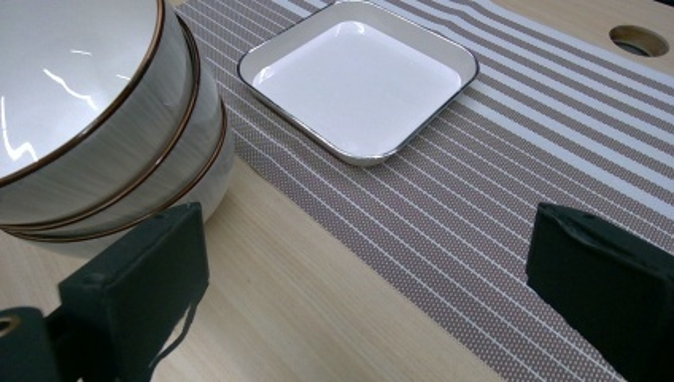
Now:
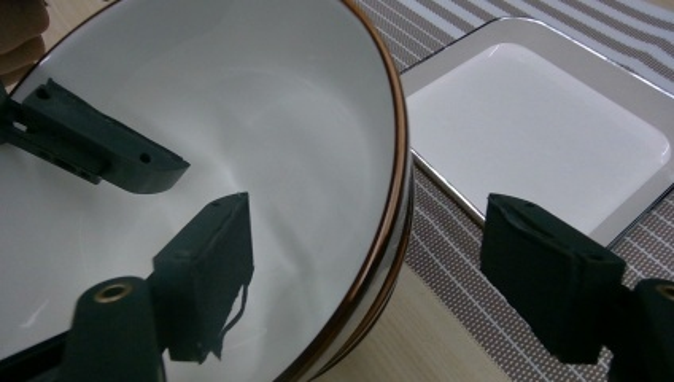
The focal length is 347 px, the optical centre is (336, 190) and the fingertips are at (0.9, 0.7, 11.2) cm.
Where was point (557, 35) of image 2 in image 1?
[380, 10]
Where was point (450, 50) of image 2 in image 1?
[300, 26]
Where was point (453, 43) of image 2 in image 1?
[302, 21]
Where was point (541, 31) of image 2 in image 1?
[369, 8]
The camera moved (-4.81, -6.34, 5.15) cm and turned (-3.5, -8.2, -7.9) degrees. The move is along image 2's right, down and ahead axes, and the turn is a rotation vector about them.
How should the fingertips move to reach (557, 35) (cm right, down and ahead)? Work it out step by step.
In image 1: (380, 10)
Lens distortion: small
Corrected for the turn = (380, 10) rotated by (3.5, 8.2, 7.9) degrees = (462, -13)
Parallax in x = 462 - 557 = -95 px
Pixels from centre = 462 - 336 = 126 px
Depth = (focal length * move right - pixels from centre * move ahead) / parallax = (347 * (-4.81) - 126 * 5.15) / (-95) = (-1669.07 - 648.9) / (-95) = -2317.97 / (-95) = 24.4 cm
Right of the camera ~ 15.7 cm
Down from the camera ~ -11.0 cm
Offset = (right, down, depth) - fingertips = (15.7, -11.0, 24.4) - (0.9, 0.7, 11.2) = (14.8, -11.7, 13.2) cm
Would the fingertips close on that exact spot? no
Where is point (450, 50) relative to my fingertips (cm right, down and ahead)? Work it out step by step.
In image 1: (300, 26)
Lens distortion: small
Corrected for the turn = (300, 26) rotated by (3.5, 8.2, 7.9) degrees = (374, -1)
Parallax in x = 374 - 450 = -76 px
Pixels from centre = 374 - 336 = 38 px
Depth = (focal length * move right - pixels from centre * move ahead) / parallax = (347 * (-4.81) - 38 * 5.15) / (-76) = (-1669.07 - 195.7) / (-76) = -1864.77 / (-76) = 24.5 cm
Right of the camera = (x - centre x) * depth / focal length = (450 - 336) * 24.5 / 347 = 8.0 cm
Down from the camera = (y - centre y) * depth / focal length = (50 - 190) * 24.5 / 347 = -9.9 cm
Offset = (right, down, depth) - fingertips = (8.0, -9.9, 24.5) - (0.9, 0.7, 11.2) = (7.1, -10.6, 13.3) cm
Would the fingertips close on that exact spot? no
